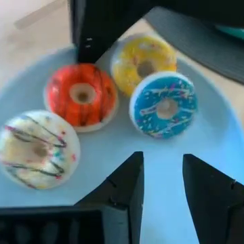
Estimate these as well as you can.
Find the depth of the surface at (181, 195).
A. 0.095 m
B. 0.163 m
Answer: B. 0.163 m
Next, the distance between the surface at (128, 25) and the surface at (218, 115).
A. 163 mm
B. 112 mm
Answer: B. 112 mm
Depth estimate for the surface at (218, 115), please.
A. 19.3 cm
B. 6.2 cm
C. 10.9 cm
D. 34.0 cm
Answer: A. 19.3 cm
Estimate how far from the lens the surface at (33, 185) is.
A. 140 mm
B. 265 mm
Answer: A. 140 mm
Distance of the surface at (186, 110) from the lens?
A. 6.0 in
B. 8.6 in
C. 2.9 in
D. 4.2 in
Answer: A. 6.0 in
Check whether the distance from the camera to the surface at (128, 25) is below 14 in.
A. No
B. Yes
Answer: B. Yes
